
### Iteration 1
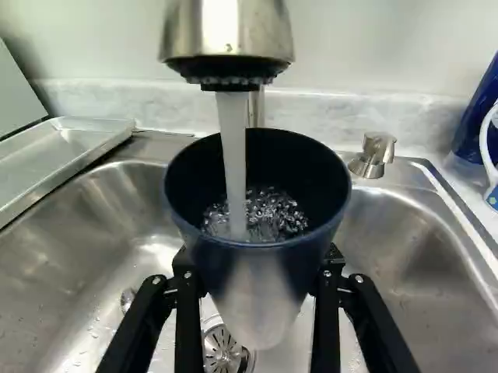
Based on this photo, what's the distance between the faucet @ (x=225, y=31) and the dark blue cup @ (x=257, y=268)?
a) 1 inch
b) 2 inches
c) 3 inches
c

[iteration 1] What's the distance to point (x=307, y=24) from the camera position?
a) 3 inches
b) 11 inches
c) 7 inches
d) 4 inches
b

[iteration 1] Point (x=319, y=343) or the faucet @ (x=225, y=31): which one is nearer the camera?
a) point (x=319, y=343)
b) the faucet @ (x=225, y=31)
b


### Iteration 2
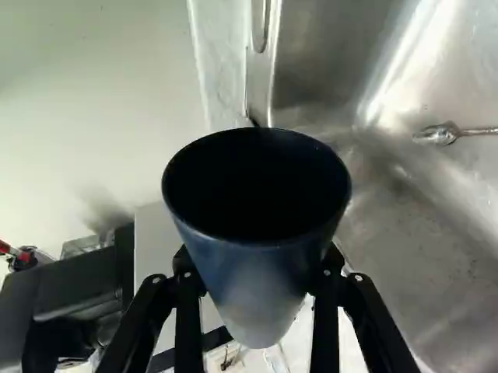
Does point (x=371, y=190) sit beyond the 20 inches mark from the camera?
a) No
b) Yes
a

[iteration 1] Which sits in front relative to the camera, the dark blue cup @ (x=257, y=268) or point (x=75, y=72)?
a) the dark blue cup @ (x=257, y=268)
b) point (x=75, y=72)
a

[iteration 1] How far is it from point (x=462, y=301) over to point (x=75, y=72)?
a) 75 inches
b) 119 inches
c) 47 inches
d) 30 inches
d


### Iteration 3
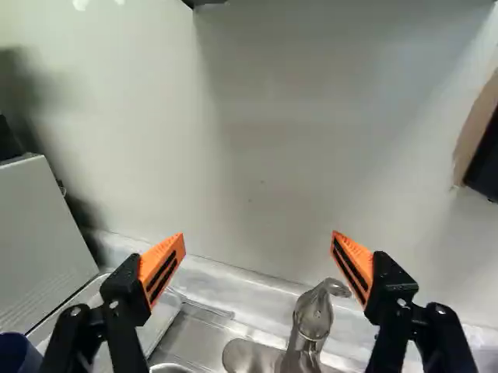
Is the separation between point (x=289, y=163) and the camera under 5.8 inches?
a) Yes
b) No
b

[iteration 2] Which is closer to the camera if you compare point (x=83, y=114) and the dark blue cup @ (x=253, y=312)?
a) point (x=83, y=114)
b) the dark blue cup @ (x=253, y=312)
b

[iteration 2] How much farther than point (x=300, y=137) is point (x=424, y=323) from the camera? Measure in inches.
3 inches.

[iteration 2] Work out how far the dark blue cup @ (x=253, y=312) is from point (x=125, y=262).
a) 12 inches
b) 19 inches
b

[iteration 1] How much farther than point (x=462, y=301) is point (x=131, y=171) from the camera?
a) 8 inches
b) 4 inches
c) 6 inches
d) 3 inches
c

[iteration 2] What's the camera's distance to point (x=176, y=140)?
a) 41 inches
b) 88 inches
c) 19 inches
c

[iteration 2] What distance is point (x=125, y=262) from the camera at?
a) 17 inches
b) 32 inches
a

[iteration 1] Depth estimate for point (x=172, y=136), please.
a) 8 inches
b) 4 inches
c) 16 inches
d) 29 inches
c

